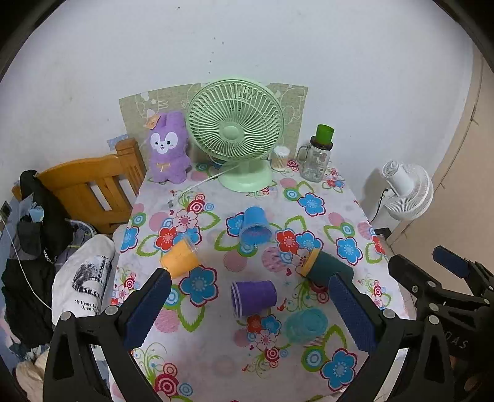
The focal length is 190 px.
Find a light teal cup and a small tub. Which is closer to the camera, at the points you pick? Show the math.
Light teal cup: at (305, 324), depth ≈ 25.9 cm
Small tub: at (281, 157), depth ≈ 59.2 cm
Compare the depths: 25.9 < 59.2
Closer to the camera: light teal cup
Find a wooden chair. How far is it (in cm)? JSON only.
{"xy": [90, 192], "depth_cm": 60.6}
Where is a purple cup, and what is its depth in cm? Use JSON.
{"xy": [254, 297], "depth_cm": 30.5}
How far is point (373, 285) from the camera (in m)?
0.371
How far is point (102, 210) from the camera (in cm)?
70.7
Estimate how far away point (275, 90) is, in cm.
48.8
